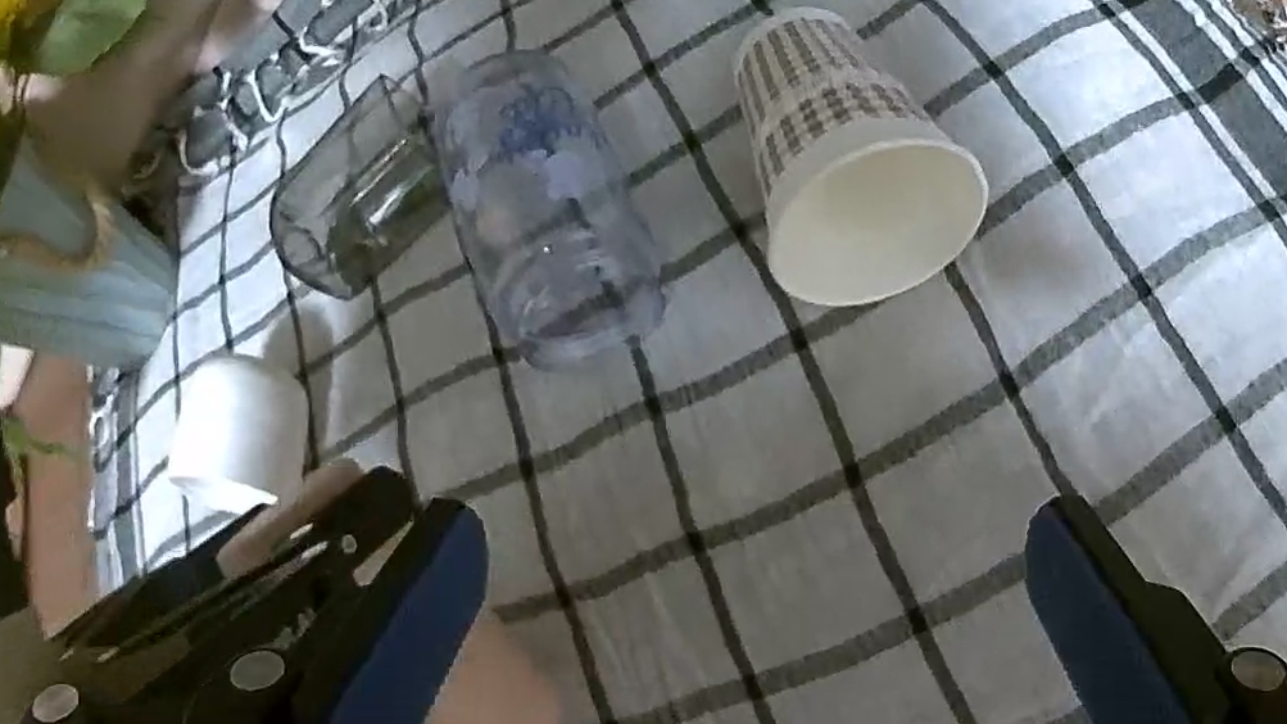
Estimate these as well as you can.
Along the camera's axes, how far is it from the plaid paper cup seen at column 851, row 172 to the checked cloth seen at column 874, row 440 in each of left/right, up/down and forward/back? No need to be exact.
Right: 0 inches, down: 3 inches, forward: 1 inch.
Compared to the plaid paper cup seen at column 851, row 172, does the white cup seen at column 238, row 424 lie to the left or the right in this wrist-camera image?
Left.
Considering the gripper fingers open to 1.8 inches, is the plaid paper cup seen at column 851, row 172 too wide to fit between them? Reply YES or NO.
YES.
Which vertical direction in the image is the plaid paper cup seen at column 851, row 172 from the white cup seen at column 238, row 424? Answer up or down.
Up.
